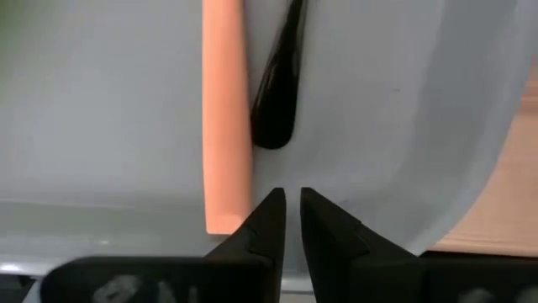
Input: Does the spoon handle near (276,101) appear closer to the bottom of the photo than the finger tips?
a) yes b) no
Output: b
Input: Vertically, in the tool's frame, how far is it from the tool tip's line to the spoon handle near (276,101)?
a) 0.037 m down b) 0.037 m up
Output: b
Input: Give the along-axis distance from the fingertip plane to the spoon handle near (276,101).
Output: 0.007 m
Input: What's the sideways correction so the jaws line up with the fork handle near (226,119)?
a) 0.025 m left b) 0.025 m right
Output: a
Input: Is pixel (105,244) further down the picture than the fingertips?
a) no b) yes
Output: b
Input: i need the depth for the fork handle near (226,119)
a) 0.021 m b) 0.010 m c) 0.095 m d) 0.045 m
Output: c
